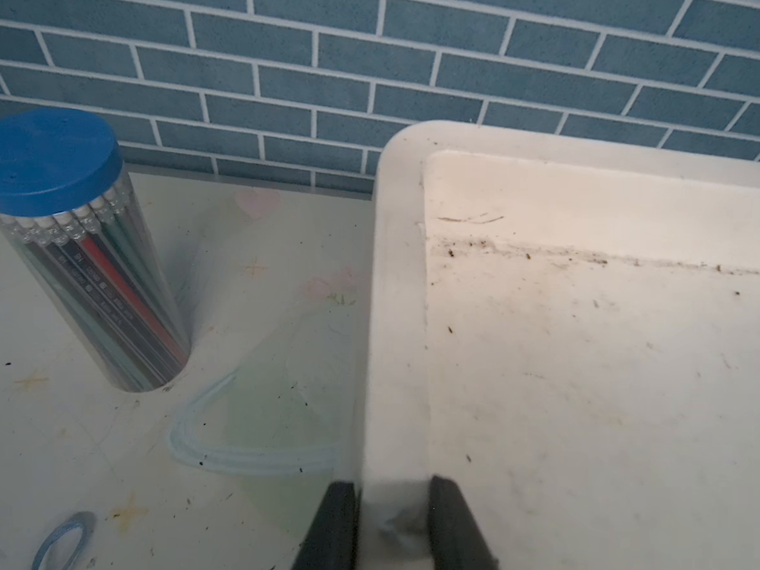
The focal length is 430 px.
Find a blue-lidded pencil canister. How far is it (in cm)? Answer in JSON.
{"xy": [41, 164], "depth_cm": 21.6}
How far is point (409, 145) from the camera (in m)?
0.14
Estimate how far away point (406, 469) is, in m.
0.08
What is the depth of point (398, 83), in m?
0.45
